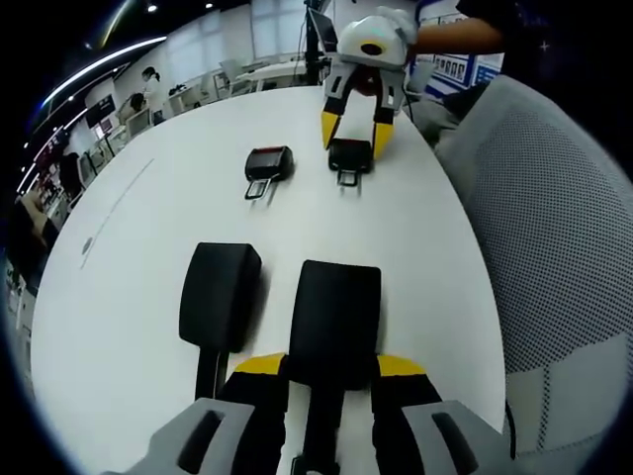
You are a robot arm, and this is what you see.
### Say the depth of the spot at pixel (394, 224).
The depth is 19.0 centimetres.

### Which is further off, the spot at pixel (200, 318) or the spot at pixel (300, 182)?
The spot at pixel (300, 182) is farther.

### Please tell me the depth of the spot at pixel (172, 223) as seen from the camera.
Approximately 19.7 centimetres.

